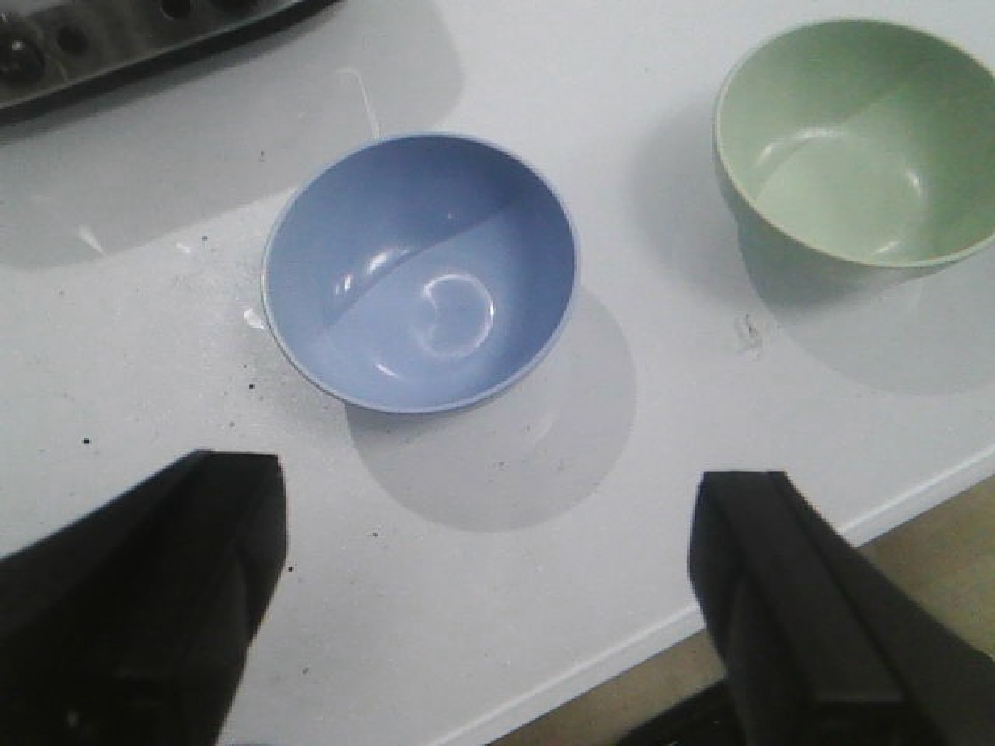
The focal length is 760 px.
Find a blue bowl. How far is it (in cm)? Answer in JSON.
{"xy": [420, 268], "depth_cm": 37.3}
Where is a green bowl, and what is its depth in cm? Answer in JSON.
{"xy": [855, 125], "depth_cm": 39.2}
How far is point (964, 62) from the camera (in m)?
0.34
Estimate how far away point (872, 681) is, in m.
0.07
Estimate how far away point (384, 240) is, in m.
0.37
